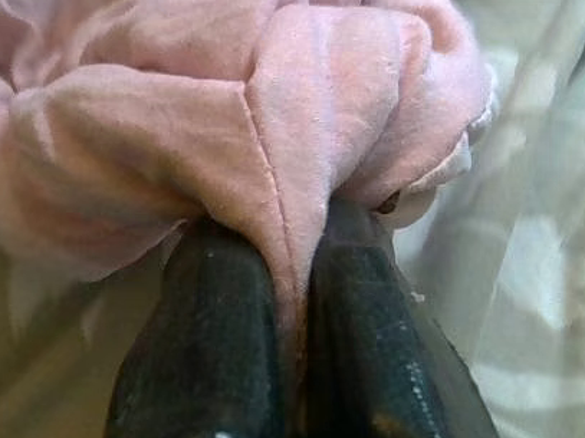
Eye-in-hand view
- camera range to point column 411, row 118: 90 millimeters.
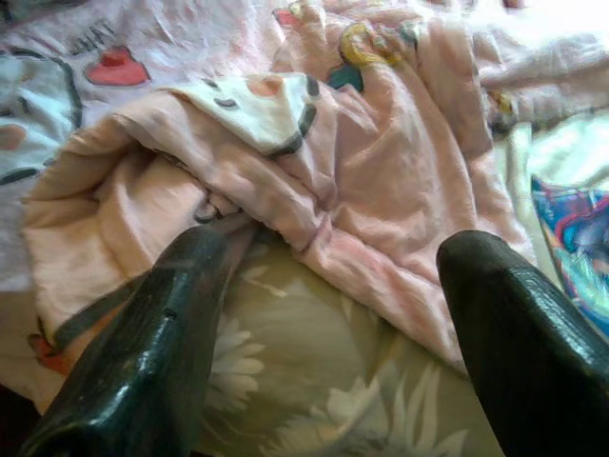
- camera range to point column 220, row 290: 93 millimeters.
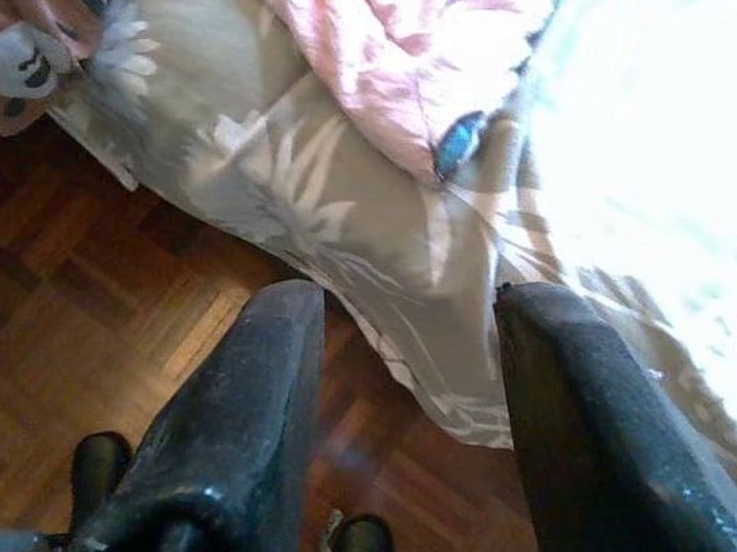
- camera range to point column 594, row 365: 66 millimeters.
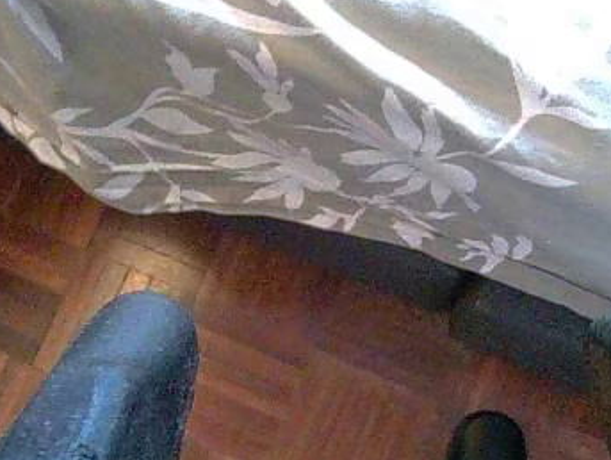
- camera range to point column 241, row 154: 381 millimeters.
